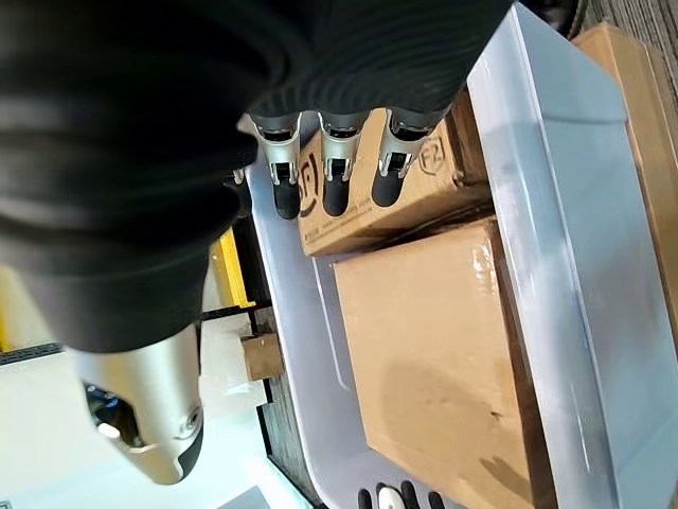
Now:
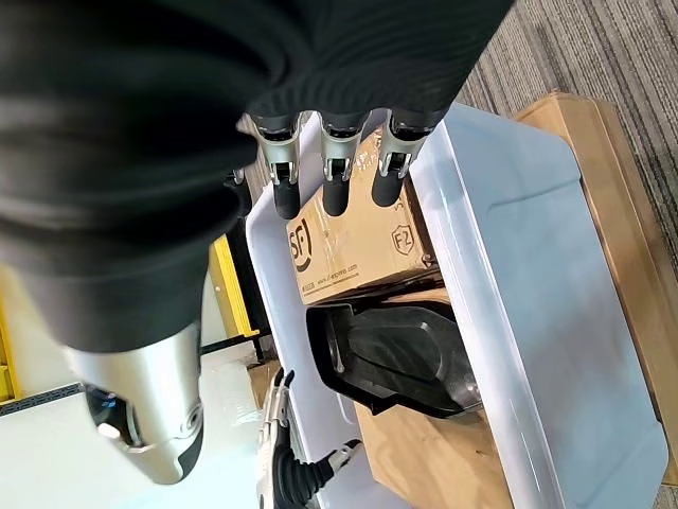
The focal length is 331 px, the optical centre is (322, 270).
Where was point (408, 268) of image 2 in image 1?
[434, 192]
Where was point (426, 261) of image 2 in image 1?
[457, 180]
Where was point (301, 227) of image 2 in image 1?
[308, 164]
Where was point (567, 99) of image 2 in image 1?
[617, 33]
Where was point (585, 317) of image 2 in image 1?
[627, 270]
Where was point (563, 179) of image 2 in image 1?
[611, 116]
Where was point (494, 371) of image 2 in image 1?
[543, 296]
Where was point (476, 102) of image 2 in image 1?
hidden
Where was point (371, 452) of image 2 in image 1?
[367, 417]
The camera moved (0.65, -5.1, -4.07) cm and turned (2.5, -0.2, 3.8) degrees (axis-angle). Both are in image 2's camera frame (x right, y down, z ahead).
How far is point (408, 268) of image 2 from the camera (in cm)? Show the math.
Match in image 1: (434, 192)
Lens distortion: small
With the camera's turn undone = (434, 192) rotated by (-2.5, 0.2, -3.8) degrees = (429, 200)
Parallax in y = 200 - 268 = -68 px
Pixels from centre = 200 - 270 = -70 px
Depth = (focal length * move down - pixels from centre * move ahead) / parallax = (331 * (-5.1) - (-70) * (-4.07)) / (-68) = (-1688.1 - 284.9) / (-68) = -1973 / (-68) = 29.0 cm
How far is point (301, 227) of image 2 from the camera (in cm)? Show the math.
Match in image 1: (308, 164)
Lens distortion: small
With the camera's turn undone = (308, 164) rotated by (-2.5, 0.2, -3.8) degrees = (303, 181)
Parallax in y = 181 - 227 = -46 px
Pixels from centre = 181 - 270 = -89 px
Depth = (focal length * move down - pixels from centre * move ahead) / parallax = (331 * (-5.1) - (-89) * (-4.07)) / (-46) = (-1688.1 - 362.23) / (-46) = -2050.33 / (-46) = 44.6 cm
